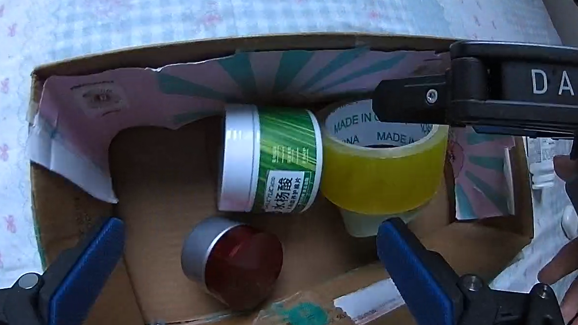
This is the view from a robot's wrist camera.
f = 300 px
**Knock the yellow tape roll into the red lid at [234, 265]: which way does the red lid at [234, 265] go on camera, right or left?**
left

**In a selfie-style mirrored version of this photo, is the yellow tape roll on the right side?**
no

**Which of the yellow tape roll or the red lid at [234, 265] has the larger y coordinate if y increases downward in the image?**
the red lid

